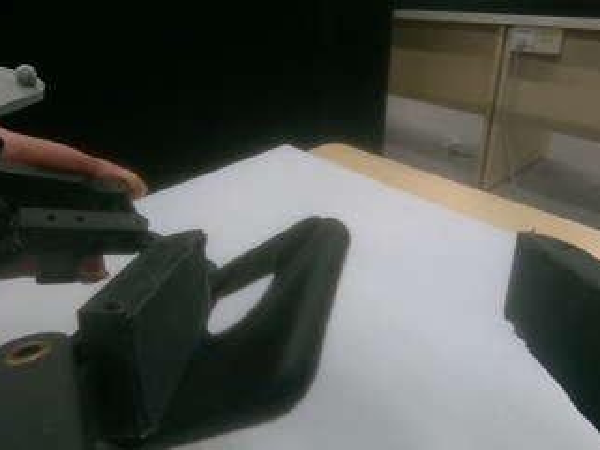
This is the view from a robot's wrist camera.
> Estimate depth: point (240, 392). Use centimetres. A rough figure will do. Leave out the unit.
11
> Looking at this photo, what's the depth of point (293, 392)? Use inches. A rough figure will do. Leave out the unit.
4
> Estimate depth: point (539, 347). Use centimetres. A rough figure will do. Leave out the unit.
9
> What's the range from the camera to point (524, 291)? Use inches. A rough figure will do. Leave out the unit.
4
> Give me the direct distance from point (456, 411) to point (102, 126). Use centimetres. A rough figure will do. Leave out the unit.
105
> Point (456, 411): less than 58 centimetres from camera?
Yes.
